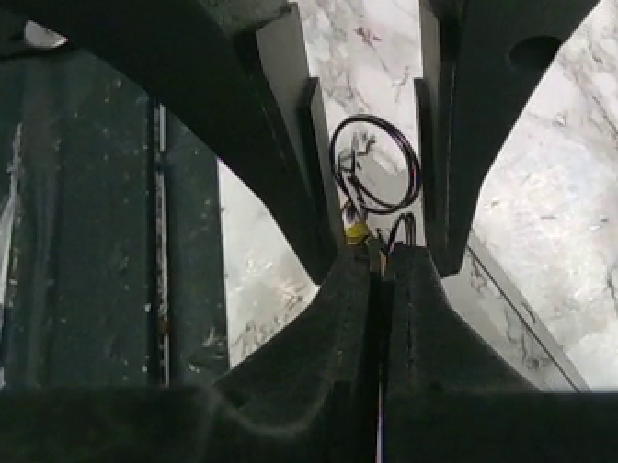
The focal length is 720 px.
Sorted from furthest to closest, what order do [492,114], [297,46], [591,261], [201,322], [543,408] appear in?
1. [201,322]
2. [591,261]
3. [297,46]
4. [492,114]
5. [543,408]

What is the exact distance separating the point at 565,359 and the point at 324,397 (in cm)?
20.0

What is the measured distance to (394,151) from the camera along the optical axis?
0.30 metres

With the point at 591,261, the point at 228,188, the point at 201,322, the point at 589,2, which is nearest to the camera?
the point at 589,2

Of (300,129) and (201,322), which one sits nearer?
(300,129)

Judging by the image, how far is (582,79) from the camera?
0.29 meters

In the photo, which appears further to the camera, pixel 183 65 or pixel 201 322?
pixel 201 322

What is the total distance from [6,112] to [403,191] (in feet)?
0.67

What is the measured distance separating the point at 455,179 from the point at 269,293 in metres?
0.17

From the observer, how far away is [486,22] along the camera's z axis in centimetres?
9.2

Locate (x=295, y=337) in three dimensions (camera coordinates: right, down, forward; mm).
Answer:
(-2, 13, 96)

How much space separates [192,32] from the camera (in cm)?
9.2

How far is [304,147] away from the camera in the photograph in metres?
0.13

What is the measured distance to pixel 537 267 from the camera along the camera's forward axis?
26.8 centimetres

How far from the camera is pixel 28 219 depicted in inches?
13.39

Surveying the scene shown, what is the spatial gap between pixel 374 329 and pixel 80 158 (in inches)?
10.91

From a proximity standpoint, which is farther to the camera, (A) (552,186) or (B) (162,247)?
(B) (162,247)

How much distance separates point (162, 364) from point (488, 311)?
5.11 inches

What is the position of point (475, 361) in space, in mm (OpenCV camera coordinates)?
(19, 15, 84)

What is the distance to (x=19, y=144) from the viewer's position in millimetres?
359

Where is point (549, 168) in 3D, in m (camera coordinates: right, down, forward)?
(0.097, -0.025, 0.283)

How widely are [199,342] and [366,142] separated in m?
0.11

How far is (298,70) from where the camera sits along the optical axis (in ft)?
0.45
